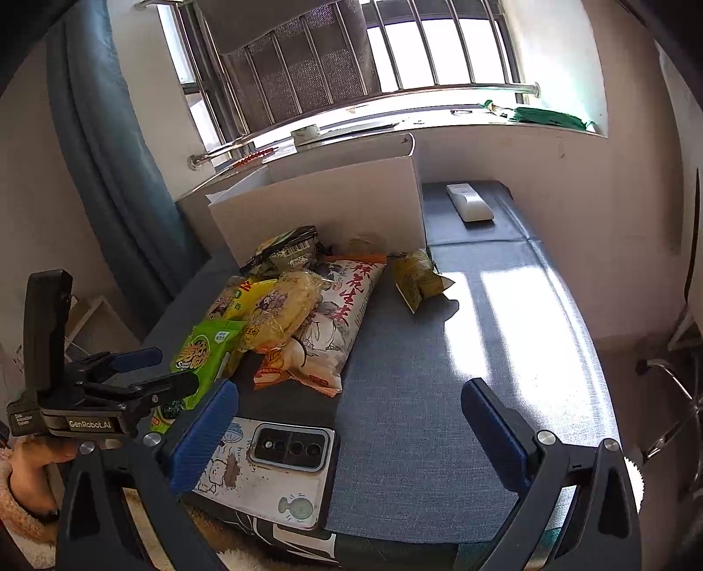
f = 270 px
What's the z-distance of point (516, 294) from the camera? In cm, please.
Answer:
I'd estimate 22.5 cm.
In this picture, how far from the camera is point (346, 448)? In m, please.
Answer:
0.168 m, roughly.
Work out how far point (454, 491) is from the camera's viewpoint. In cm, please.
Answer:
Around 12.6 cm.
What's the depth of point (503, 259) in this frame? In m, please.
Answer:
Roughly 0.266 m.
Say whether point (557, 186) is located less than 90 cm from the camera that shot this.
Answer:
Yep
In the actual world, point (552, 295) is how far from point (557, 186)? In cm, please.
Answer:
About 40.5 cm.
